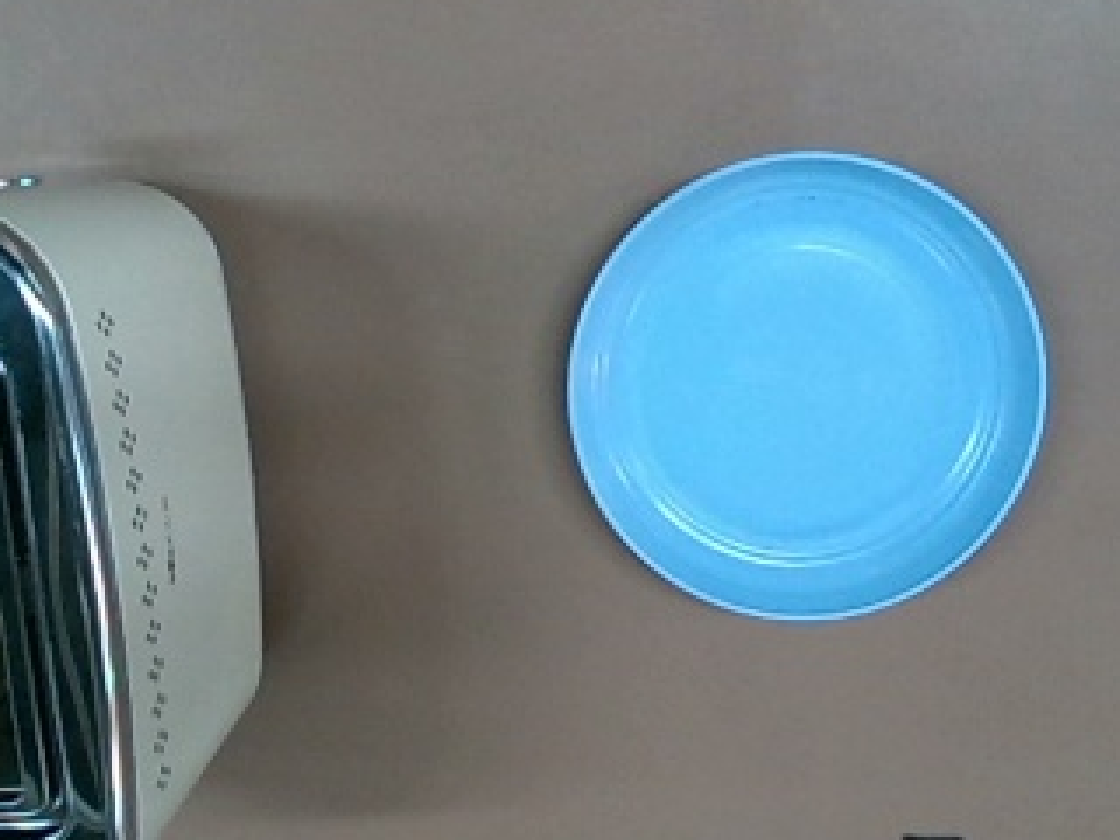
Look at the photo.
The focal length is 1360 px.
will need to grip the blue plate, how wide is it
Report lengths in inches. Format: JSON
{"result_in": 7.9}
Tell me the distance from the viewpoint to the blue plate. Report lengths in inches. Format: JSON
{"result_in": 22.7}
How much distance separates the camera from the toaster, in inches? Format: JSON
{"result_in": 16.0}
